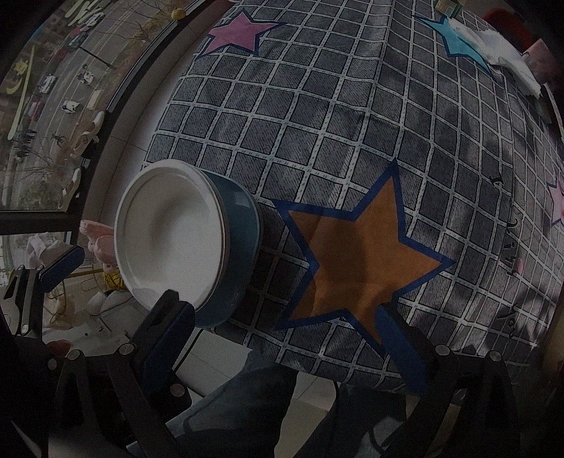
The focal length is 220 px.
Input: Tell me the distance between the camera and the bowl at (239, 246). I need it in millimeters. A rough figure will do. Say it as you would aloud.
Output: Two hundred forty-nine millimetres
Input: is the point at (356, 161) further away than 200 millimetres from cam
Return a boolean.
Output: True
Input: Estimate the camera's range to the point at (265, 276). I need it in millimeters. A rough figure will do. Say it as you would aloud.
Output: Three hundred seventeen millimetres
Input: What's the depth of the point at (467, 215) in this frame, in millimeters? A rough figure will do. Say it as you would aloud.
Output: Two hundred sixty-six millimetres
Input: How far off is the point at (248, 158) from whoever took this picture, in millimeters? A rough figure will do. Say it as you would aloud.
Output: Three hundred thirteen millimetres
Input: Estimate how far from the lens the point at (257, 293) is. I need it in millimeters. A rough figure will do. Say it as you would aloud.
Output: Three hundred eighteen millimetres
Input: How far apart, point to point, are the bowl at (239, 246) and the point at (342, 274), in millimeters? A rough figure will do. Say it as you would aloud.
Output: One hundred fifty-two millimetres
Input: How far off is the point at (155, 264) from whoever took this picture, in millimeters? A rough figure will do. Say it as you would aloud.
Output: Two hundred eighty-seven millimetres
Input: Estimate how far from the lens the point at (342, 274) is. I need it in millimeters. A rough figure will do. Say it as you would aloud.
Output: Three hundred one millimetres
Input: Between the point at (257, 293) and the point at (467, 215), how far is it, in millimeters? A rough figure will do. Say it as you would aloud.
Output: Three hundred seventy-five millimetres
